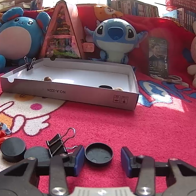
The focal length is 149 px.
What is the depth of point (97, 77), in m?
0.406
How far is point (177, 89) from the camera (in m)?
0.406
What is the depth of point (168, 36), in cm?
48.4
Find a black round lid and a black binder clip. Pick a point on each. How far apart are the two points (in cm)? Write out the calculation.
Black round lid: at (99, 154), depth ~ 15.5 cm
Black binder clip: at (59, 144), depth ~ 16.2 cm
Offset in the image plane ~ 4.7 cm
Depth offset = 16.2 - 15.5 = 0.7 cm
Distance = sqrt(offset in the image plane**2 + depth offset**2) = sqrt(4.7**2 + 0.7**2) = 4.8 cm
